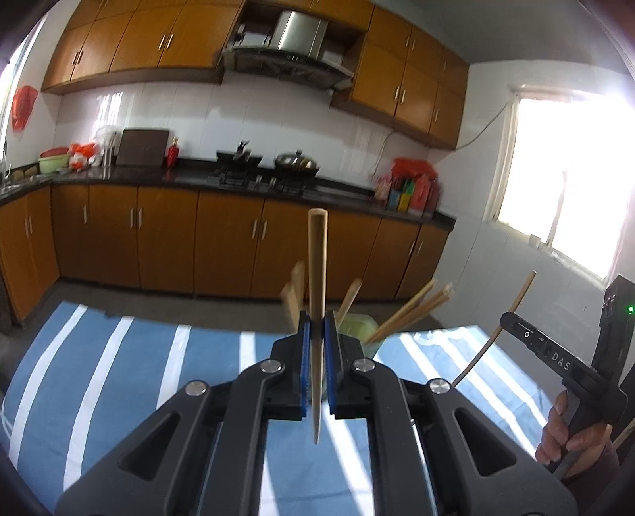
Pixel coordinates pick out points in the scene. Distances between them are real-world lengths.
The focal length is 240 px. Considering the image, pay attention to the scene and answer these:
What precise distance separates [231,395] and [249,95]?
6.535ft

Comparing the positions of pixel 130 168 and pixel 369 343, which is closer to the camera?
pixel 369 343

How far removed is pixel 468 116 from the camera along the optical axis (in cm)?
161.9

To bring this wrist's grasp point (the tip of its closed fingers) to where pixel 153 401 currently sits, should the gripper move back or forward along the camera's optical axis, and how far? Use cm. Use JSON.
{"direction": "forward", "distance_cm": 12.9}

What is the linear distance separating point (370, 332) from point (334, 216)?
123.0cm

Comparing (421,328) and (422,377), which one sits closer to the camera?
(422,377)

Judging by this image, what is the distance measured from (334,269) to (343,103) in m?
1.229

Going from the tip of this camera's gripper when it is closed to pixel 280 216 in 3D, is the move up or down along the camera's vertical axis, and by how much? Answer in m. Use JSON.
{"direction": "up", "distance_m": 0.289}

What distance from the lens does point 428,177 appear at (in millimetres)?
1846

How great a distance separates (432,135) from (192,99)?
1939mm

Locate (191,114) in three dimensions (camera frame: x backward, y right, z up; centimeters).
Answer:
(-142.4, -94.3, 109.1)

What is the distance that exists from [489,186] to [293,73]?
168.6cm

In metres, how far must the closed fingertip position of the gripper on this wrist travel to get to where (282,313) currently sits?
1.528

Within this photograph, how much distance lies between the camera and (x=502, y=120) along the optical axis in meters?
1.290

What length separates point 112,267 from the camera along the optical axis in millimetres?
1170

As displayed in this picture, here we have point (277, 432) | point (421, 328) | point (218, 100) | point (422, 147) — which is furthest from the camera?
point (422, 147)

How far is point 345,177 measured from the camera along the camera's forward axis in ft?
6.622

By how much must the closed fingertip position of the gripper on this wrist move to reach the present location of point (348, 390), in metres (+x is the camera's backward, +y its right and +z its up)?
(0.064, 0.010, -0.005)

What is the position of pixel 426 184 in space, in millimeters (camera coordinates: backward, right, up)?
(-1830, 918, 623)

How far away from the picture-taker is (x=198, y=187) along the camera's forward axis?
1.189 metres

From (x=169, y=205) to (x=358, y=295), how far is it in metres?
1.474

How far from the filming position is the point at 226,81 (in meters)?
1.392

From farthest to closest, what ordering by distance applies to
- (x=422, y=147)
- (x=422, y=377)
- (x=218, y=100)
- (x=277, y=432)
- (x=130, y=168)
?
(x=422, y=147)
(x=218, y=100)
(x=130, y=168)
(x=422, y=377)
(x=277, y=432)

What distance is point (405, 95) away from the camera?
1.474 metres

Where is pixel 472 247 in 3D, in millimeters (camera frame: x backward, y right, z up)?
(-1666, 1246, 98)

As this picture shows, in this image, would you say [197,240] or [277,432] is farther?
[197,240]

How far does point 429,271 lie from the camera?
200.2 cm
